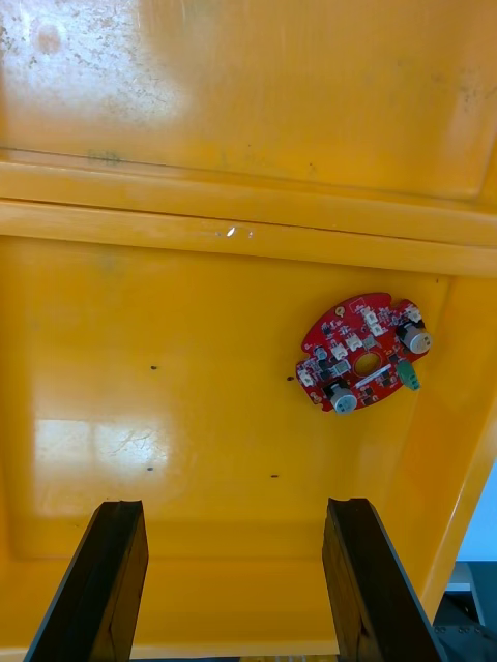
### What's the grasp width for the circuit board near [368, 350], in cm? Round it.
~9 cm

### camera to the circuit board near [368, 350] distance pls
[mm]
~274 mm

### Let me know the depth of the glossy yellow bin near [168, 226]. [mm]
~182 mm

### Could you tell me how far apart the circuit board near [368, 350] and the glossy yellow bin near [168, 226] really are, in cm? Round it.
~16 cm

